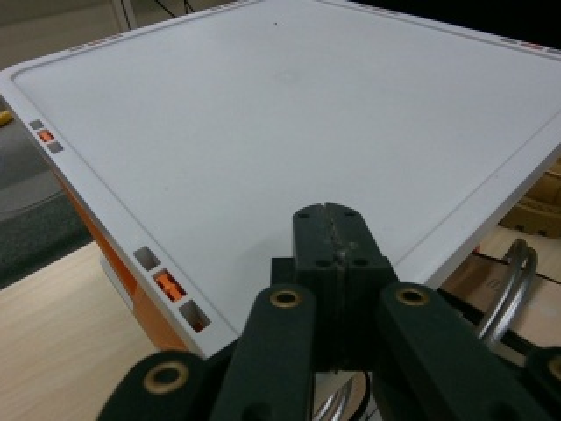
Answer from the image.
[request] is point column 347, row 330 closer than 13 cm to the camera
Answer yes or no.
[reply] yes
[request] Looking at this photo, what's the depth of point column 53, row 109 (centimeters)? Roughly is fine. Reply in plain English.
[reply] 19 cm.
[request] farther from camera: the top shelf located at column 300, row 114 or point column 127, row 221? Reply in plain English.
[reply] It's the top shelf located at column 300, row 114.
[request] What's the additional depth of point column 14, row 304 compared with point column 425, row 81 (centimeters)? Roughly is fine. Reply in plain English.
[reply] 12 cm more distance.
